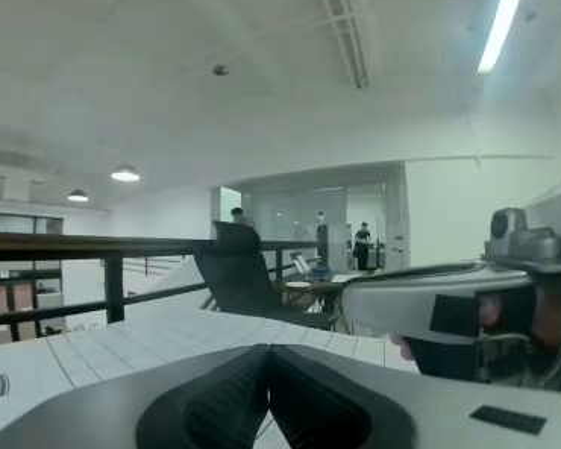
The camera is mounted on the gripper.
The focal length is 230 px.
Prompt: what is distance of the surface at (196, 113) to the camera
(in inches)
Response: 148.8in

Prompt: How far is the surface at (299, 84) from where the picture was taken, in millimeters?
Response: 3310mm

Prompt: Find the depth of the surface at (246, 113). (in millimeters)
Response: 3744mm

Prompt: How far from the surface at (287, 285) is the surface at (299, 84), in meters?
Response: 3.250m

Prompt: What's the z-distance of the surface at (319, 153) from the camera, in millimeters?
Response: 3325mm

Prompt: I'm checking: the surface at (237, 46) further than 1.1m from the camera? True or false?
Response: true

